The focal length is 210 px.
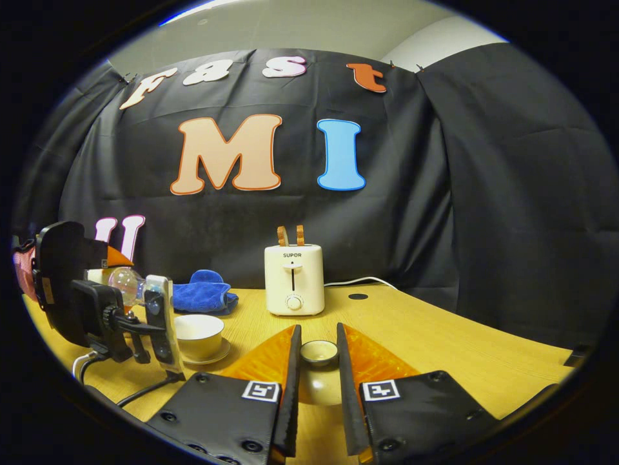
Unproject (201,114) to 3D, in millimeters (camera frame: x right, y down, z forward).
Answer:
(-442, -536, 629)

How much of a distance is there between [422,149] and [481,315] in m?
0.762

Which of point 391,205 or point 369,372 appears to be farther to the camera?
point 391,205

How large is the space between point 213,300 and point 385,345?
37.0 centimetres

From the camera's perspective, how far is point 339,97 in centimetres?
73.4

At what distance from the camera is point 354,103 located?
2.445 feet

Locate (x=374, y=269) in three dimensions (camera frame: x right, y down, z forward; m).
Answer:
(0.235, 0.151, 0.711)

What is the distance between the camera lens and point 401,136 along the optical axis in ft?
2.359

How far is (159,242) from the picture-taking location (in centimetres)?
62.2

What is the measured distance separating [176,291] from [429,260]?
0.851 metres

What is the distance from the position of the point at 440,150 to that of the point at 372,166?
1.075 ft

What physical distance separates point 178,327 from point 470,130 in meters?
1.074

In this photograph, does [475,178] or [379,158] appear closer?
[475,178]

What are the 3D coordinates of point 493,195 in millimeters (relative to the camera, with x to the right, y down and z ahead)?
(603, -146, 477)

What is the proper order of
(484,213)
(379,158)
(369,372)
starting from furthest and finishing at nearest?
(379,158) > (484,213) > (369,372)

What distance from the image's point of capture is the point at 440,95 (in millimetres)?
665

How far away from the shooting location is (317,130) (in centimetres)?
71.3

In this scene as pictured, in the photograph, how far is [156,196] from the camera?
609 mm

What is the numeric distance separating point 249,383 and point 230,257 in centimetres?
69.7

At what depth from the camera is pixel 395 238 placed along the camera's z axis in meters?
0.702

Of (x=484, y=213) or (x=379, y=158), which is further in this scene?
(x=379, y=158)

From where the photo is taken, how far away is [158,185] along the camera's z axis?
60.9 cm

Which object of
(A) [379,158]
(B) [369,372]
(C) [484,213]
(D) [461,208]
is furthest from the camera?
(A) [379,158]
